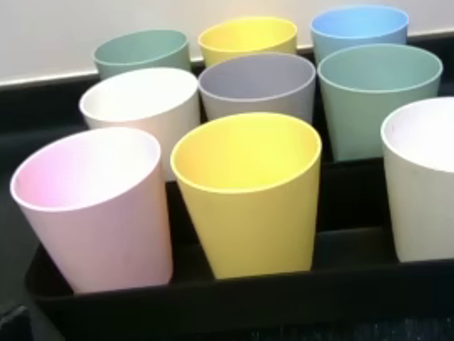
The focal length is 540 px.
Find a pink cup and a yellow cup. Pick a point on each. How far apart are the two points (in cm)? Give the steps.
Pink cup: pixel (85, 184), depth: about 29.8 cm
Yellow cup: pixel (246, 157), depth: about 30.8 cm
Offset across the image: about 8.9 cm
Depth offset = 30.8 - 29.8 = 1.0 cm
Distance = sqrt(offset across the image^2 + depth offset^2) = sqrt(8.9^2 + 1.0^2) = 9.0 cm
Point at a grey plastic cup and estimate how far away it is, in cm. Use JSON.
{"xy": [261, 82], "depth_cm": 37.9}
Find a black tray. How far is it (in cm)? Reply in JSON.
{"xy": [361, 286], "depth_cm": 27.1}
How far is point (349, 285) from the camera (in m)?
0.271
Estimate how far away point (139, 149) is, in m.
0.297
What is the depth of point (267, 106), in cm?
32.5
